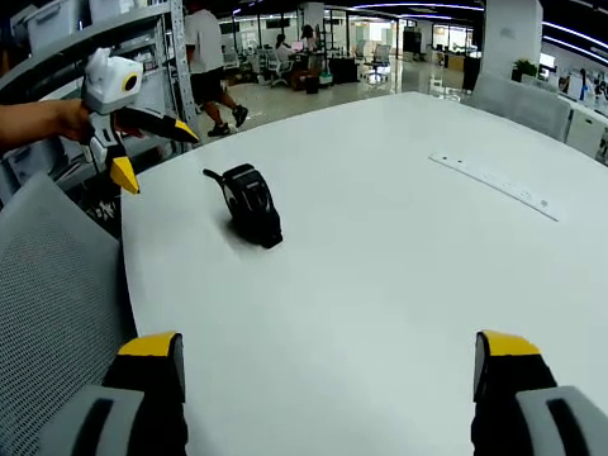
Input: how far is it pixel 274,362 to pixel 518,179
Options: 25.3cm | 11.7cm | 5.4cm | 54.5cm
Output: 54.5cm
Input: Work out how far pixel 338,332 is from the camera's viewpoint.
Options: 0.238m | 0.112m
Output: 0.238m
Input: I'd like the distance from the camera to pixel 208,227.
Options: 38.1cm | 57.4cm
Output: 38.1cm
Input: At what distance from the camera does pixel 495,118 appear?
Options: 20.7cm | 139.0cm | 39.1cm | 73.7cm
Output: 73.7cm
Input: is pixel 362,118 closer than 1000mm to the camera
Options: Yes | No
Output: Yes
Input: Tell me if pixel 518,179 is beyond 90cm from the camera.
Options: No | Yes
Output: No
